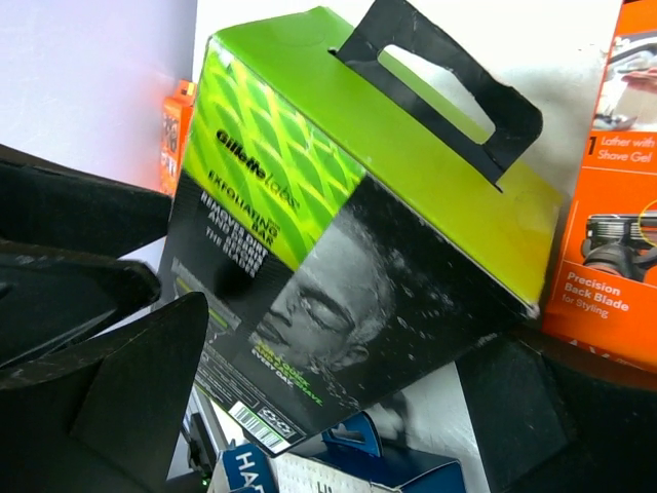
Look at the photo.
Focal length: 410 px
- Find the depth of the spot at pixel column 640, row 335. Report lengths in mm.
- 87mm.
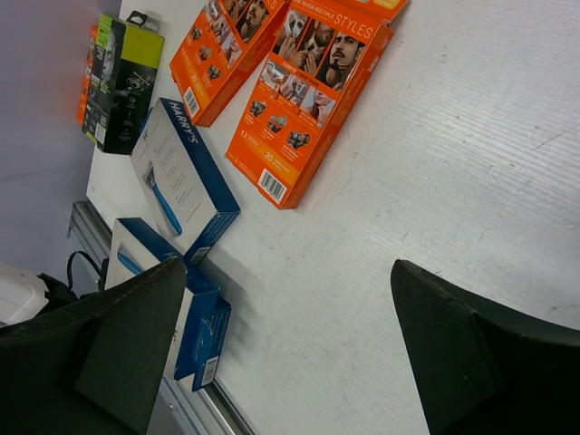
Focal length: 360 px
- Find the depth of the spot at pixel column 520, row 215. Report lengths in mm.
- 224mm.
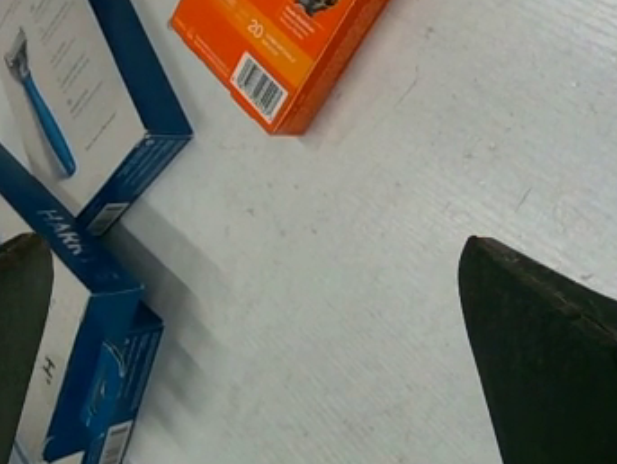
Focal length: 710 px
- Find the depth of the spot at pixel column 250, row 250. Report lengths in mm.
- 371mm.
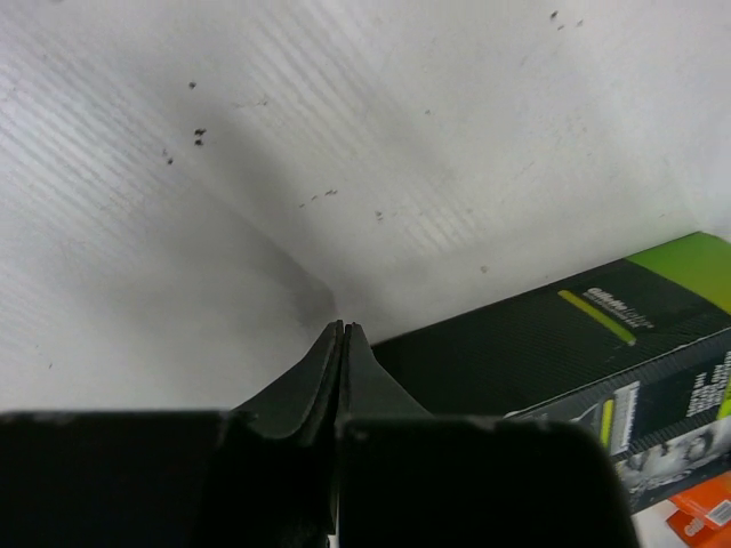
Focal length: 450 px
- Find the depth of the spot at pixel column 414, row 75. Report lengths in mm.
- 136mm.
